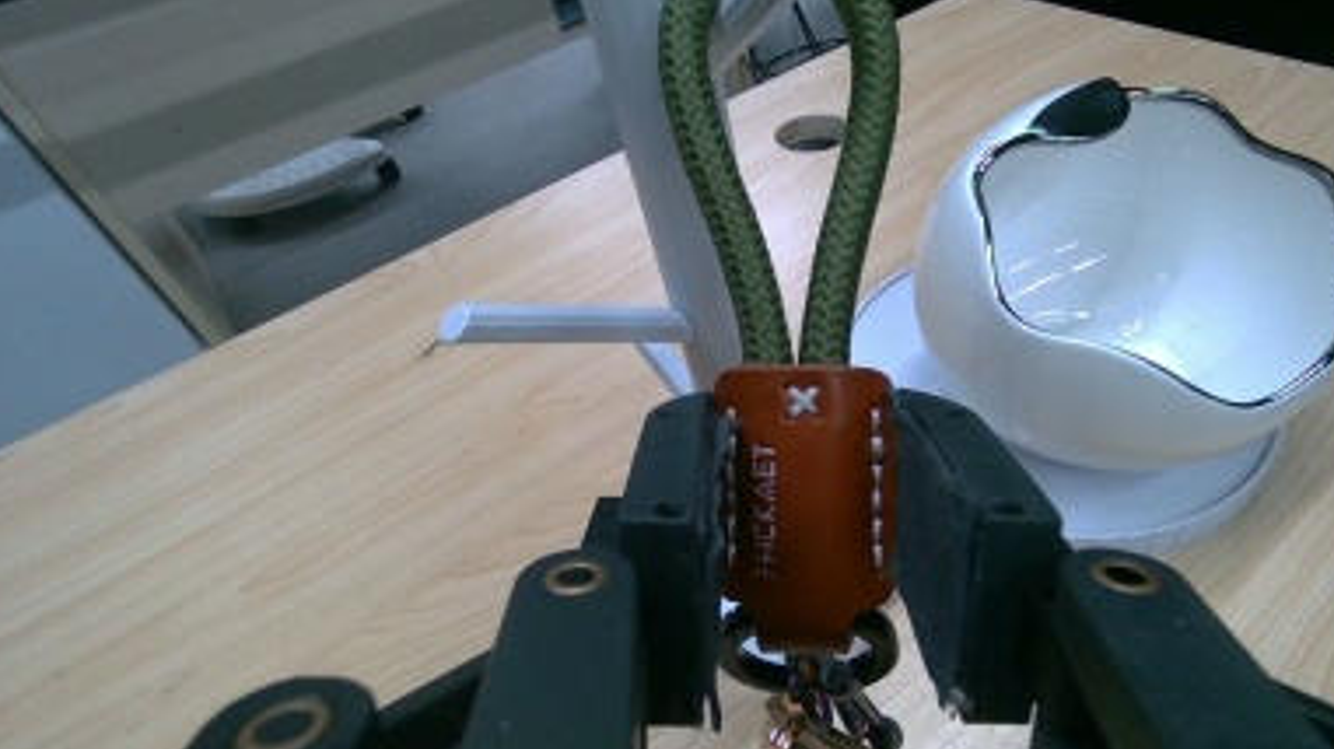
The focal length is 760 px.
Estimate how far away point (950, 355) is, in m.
0.251
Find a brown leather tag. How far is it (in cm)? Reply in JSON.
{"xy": [803, 502], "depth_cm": 9.5}
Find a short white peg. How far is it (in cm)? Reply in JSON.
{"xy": [565, 320], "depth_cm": 13.6}
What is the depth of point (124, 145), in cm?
119.0
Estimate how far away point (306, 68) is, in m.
1.306
